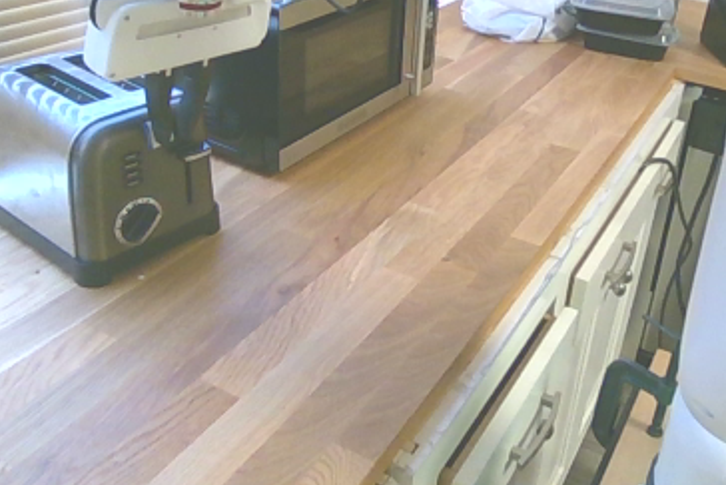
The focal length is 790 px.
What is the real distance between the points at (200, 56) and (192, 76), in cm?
3.4
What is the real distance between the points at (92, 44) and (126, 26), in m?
0.036
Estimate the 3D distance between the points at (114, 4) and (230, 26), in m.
0.136
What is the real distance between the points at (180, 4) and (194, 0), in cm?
2.1
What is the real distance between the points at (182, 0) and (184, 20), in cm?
2.5
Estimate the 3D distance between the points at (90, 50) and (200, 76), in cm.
12.7
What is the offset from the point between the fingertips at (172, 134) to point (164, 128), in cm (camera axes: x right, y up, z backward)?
0.4, 0.6, 3.2
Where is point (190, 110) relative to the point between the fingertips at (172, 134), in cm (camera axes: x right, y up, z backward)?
2.1, 2.5, 0.6
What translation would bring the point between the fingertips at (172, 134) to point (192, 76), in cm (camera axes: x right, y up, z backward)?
3.0, 6.0, 2.3
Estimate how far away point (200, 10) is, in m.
0.759
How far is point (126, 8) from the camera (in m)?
0.702
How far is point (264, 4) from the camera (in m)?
0.842
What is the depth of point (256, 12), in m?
0.844
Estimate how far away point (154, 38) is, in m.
0.744
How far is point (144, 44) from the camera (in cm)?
73.7
